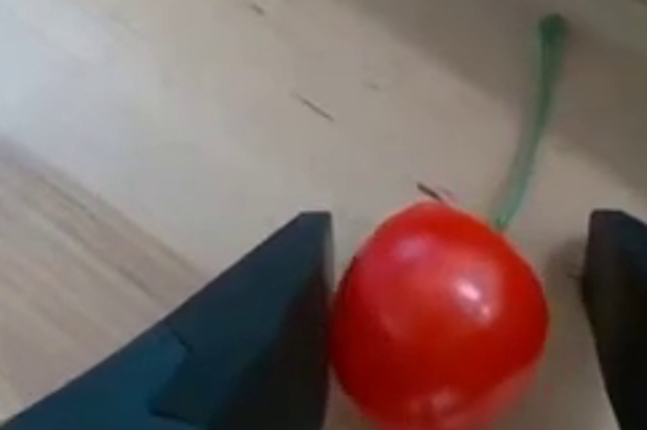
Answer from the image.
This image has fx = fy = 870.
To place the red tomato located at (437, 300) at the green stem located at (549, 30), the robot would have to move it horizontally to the right in the image.
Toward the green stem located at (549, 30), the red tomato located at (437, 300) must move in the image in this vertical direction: up.
